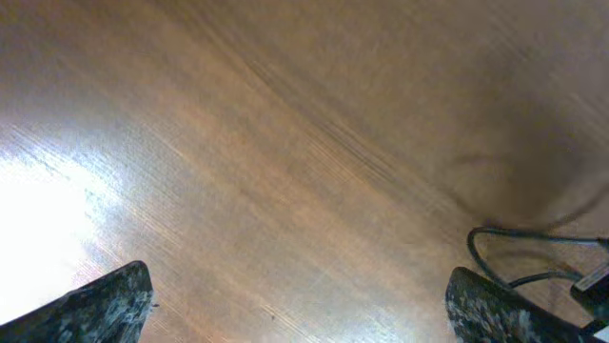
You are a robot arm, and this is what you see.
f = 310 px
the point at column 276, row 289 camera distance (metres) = 0.317
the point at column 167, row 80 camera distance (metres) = 0.303
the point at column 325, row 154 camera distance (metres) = 0.308
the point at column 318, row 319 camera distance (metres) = 0.319
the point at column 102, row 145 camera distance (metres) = 0.307
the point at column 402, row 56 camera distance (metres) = 0.302
